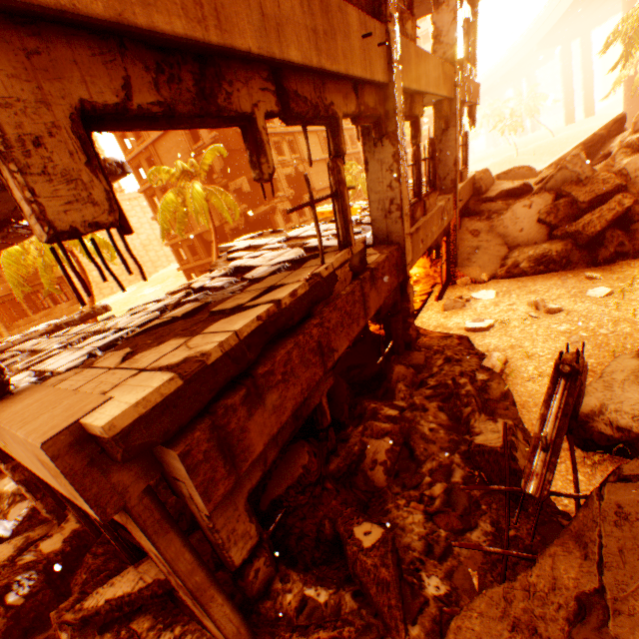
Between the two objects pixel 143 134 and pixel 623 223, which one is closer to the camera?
pixel 623 223

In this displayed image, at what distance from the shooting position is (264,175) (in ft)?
9.27

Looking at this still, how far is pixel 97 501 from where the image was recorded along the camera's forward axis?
2.04 meters

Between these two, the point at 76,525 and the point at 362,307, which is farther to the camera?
the point at 76,525

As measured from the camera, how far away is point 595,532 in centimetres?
224

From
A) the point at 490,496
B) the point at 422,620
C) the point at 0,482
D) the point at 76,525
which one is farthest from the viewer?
the point at 0,482

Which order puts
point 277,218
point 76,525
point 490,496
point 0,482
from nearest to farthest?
point 490,496
point 76,525
point 0,482
point 277,218

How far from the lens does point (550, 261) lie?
8.89 m

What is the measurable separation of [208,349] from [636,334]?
7.18m

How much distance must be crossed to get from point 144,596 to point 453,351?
5.94 m

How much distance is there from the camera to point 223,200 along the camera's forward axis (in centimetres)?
2247

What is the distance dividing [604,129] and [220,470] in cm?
2115

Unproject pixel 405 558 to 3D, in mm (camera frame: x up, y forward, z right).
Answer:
(-2440, 3260, 881)

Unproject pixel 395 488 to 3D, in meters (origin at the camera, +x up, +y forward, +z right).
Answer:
(-2.18, 4.12, 0.99)

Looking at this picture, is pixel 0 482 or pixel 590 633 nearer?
pixel 590 633

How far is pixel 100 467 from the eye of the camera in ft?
6.79

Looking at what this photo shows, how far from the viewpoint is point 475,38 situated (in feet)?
36.3

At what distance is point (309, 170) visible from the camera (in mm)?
35562

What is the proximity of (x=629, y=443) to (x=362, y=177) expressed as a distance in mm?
32833

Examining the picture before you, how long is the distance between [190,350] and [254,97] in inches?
82.7

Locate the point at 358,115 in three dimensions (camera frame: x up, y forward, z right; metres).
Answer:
(2.69, 4.21, 0.52)

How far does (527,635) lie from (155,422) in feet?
8.91

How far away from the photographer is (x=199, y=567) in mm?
2561
